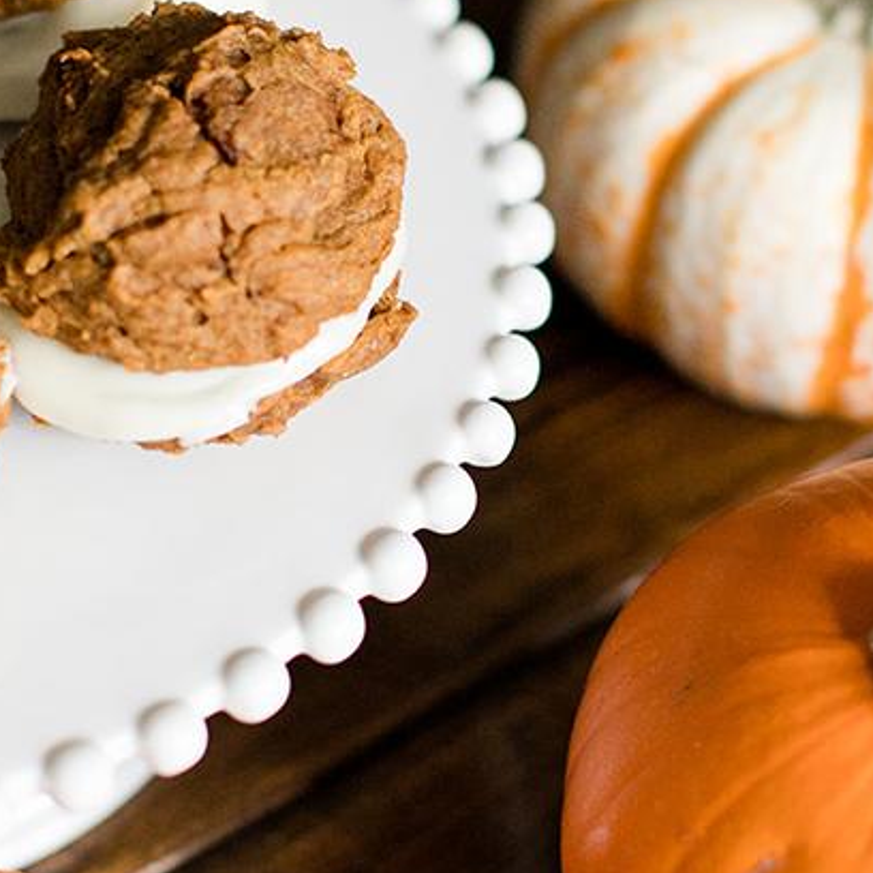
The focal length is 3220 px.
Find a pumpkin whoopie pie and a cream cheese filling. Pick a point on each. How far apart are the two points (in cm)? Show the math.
Pumpkin whoopie pie: pixel (193, 232), depth ≈ 46.6 cm
Cream cheese filling: pixel (157, 392), depth ≈ 47.4 cm
Gap in the image plane ≈ 2.4 cm
Depth gap = 47.4 - 46.6 = 0.8 cm
Total distance = √(gap in the image plane² + depth gap²) = √(2.4² + 0.8²) = 2.5 cm
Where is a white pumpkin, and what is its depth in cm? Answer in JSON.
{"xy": [867, 110], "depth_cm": 59.3}
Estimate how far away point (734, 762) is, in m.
0.493
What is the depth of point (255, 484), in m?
0.486
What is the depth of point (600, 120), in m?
0.604
